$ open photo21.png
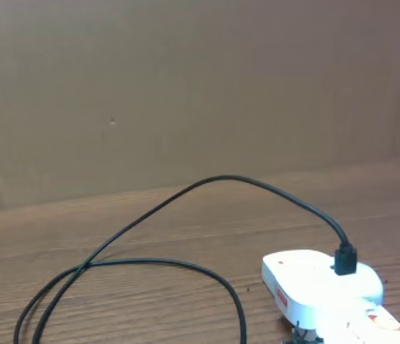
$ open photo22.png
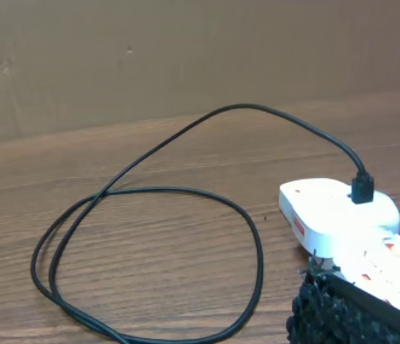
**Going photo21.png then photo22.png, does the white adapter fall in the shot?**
no

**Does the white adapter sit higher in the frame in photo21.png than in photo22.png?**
no

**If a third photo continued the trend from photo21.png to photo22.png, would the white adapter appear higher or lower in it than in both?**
higher

